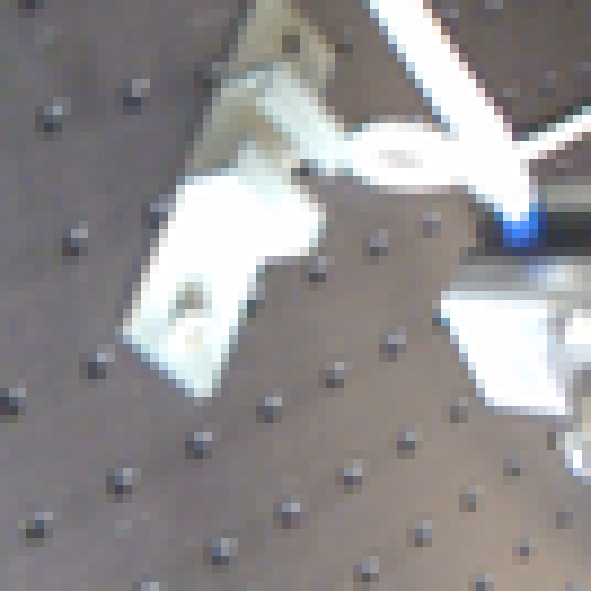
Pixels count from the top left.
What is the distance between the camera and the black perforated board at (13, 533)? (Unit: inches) 9
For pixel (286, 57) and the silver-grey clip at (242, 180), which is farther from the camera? pixel (286, 57)
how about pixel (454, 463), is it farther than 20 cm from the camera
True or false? True
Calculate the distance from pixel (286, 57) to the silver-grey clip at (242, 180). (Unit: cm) 5
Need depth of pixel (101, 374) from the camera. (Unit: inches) 10
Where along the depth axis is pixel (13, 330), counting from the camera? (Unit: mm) 226
